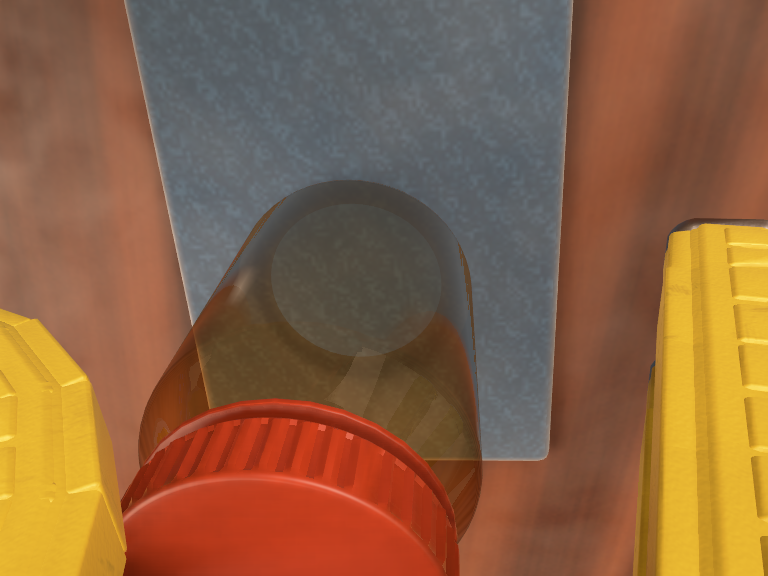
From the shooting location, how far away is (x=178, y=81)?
203mm

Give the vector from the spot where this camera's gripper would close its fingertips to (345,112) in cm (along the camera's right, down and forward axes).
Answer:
(-0.3, -6.0, 5.7)

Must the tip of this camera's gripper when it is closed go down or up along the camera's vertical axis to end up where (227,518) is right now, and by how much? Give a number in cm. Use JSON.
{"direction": "down", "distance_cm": 2.4}

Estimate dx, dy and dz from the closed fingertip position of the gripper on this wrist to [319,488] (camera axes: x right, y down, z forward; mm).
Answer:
(-2, 18, -39)

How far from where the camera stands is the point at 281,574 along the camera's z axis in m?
0.116

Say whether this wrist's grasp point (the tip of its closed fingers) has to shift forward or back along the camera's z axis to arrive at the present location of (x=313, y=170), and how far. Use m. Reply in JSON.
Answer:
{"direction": "forward", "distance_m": 0.066}

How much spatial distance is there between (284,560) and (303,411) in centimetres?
2.4

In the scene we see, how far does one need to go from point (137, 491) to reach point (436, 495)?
0.050 m

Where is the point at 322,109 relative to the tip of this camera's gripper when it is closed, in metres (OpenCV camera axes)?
(-0.010, -0.061, 0.058)

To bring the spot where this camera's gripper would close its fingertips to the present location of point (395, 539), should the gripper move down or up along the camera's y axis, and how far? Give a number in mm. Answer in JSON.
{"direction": "down", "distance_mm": 27}

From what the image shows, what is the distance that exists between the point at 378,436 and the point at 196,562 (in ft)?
0.116

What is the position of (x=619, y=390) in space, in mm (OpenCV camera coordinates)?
(80, 35, 248)

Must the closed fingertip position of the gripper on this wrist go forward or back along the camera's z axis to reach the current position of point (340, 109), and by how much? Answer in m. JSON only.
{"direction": "forward", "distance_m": 0.057}

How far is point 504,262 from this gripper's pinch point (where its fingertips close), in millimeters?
89

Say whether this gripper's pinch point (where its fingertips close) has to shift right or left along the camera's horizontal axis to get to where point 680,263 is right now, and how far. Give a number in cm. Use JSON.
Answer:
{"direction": "right", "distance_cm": 5.7}

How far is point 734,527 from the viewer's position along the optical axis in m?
0.073

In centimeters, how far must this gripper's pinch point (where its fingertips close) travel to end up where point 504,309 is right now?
9.4

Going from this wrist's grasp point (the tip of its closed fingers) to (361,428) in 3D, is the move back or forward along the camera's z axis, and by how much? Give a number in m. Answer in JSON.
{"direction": "back", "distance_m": 0.023}

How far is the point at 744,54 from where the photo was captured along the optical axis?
19.6 centimetres

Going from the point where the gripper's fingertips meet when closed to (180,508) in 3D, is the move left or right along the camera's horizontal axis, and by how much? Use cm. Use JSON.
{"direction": "left", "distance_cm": 2.4}
